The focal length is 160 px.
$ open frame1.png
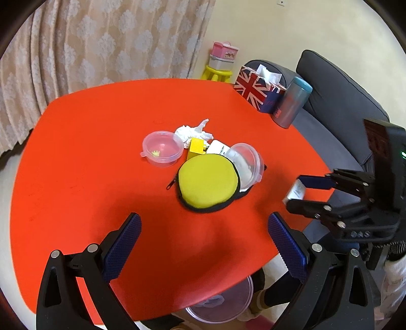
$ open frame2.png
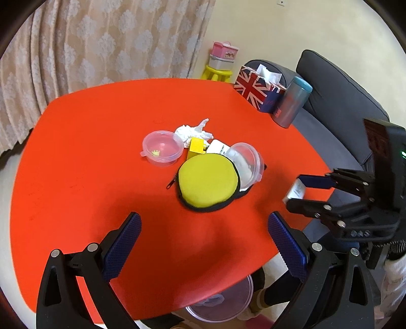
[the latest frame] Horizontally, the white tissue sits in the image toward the right.
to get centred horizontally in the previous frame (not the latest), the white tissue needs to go left.
